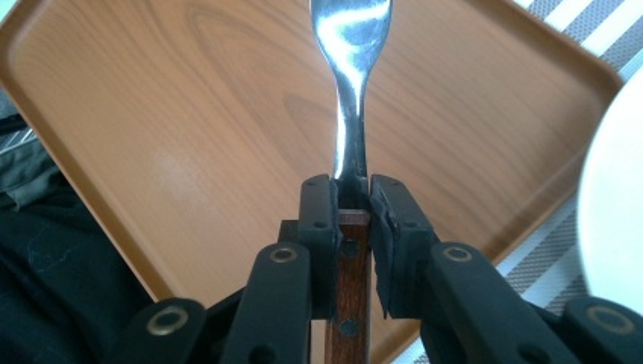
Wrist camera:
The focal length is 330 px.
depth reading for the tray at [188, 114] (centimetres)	23
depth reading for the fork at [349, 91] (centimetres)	10
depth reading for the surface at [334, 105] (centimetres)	20
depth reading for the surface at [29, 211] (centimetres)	29
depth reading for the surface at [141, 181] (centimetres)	23
